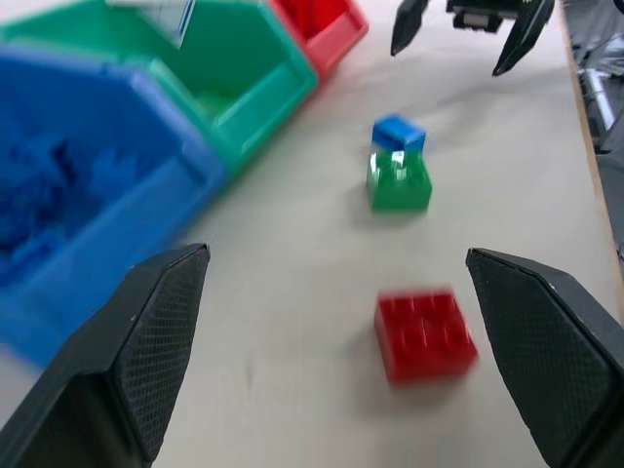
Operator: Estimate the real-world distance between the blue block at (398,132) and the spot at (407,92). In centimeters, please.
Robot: 8.2
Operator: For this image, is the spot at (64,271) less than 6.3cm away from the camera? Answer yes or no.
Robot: no
